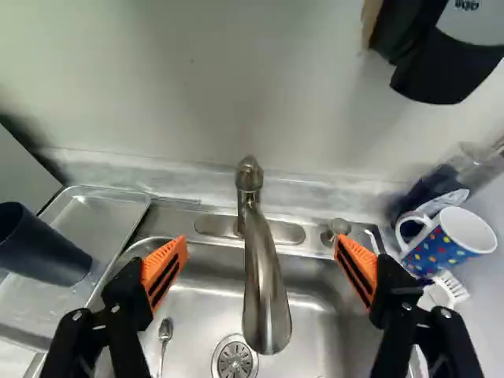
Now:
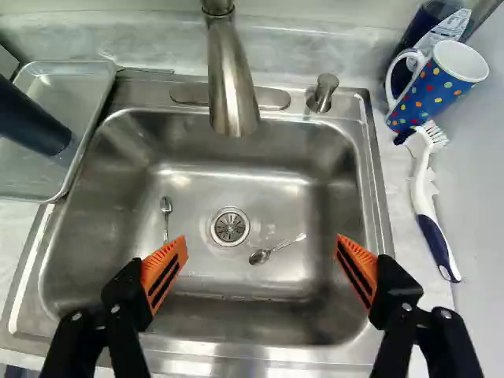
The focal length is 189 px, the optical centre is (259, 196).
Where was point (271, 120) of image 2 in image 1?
[288, 254]
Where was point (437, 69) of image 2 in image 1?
[447, 238]
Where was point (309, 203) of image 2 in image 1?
[328, 335]
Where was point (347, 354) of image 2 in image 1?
out of view
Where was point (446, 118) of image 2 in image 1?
[461, 271]
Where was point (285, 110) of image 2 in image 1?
[301, 245]
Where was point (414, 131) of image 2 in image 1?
[433, 282]
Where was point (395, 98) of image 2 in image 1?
[407, 242]
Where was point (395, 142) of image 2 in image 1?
hidden
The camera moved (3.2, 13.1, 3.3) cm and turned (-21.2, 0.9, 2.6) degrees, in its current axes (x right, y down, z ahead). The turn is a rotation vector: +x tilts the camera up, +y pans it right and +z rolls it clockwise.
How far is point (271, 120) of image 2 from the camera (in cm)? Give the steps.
Match in image 1: (288, 254)
Lens distortion: small
Without the rotation = (288, 254) rotated by (21.2, -0.9, -2.6) degrees = (285, 181)
Shift in y = 181 - 120 = 61 px
Pixels from centre = 181 - 196 = -15 px
Depth = (focal length * move down - pixels from centre * move ahead) / shift = (189 * 13.1 - (-15) * 3.3) / 61 = (2475.9 - (-49.5)) / 61 = 2525.4 / 61 = 41.4 cm
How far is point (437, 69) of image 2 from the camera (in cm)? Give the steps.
Match in image 1: (447, 238)
Lens distortion: too large to triangulate
Estimated depth ≈ 27.3 cm
